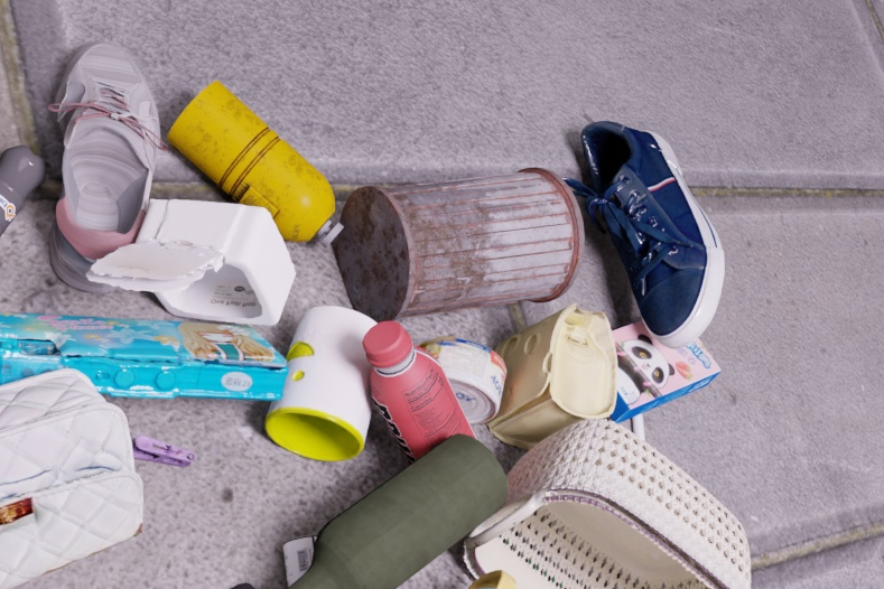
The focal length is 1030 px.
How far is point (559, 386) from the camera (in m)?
0.916
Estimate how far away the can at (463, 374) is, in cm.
92.3
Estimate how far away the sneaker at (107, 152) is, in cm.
83.6
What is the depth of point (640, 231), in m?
1.016
